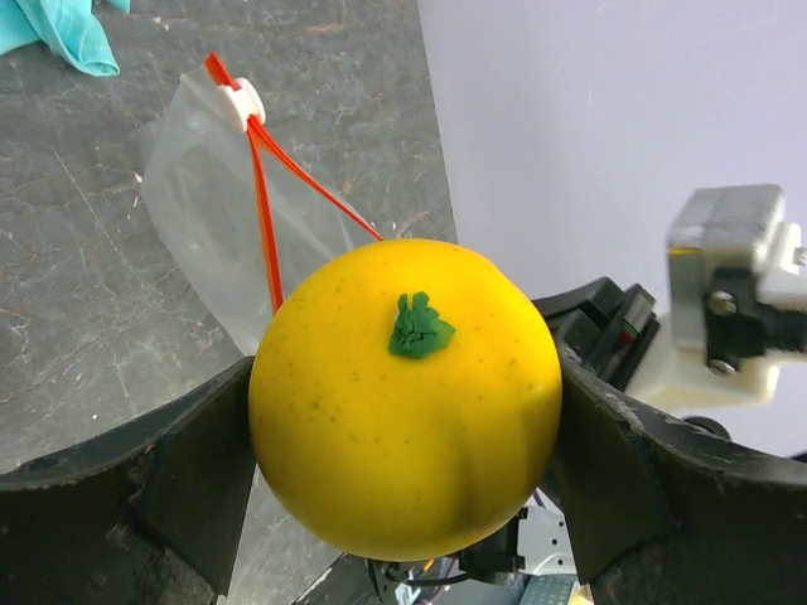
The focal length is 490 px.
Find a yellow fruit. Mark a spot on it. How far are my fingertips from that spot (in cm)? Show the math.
Where the fingertips would meet: at (403, 365), depth ≈ 14.9 cm
Yellow fruit: at (399, 456), depth ≈ 9.4 cm
Ahead = object depth − fingertip depth = 9.4 − 14.9 = -5.5 cm
Right of the fingertips ≈ 0.0 cm
Down from the fingertips ≈ 1.0 cm
Distance = √(ahead² + right² + down²) = √((-5.5)² + 0.0² + 1.0²) = 5.6 cm
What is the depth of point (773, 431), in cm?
66.5
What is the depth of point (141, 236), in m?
0.344
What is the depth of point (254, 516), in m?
0.402
